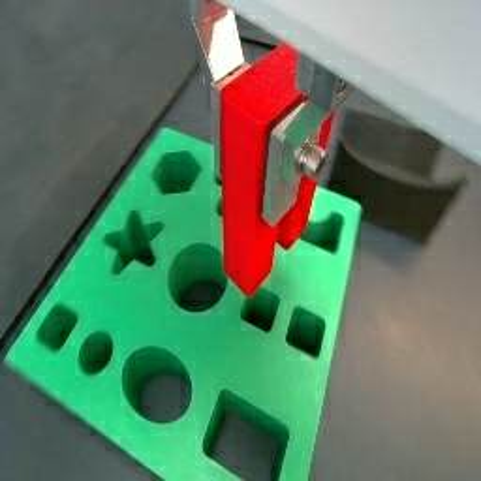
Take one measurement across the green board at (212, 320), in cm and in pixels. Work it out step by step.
Physical size ≈ 23.1 cm
Opposite edges: (69, 265), (328, 366)
Size in the image = √((328 − 69)² + (366 − 265)²) = 278 px
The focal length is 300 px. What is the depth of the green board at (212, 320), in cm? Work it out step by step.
Distance = focal length × physical size / size in the image = 300 × 23.1 / 278 = 24.9 cm
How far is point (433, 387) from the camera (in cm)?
26.0
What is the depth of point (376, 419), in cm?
24.9
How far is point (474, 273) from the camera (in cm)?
31.2
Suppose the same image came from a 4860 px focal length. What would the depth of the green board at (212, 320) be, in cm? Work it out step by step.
Distance = focal length × physical size / size in the image = 4860 × 23.1 / 278 = 403.8 cm
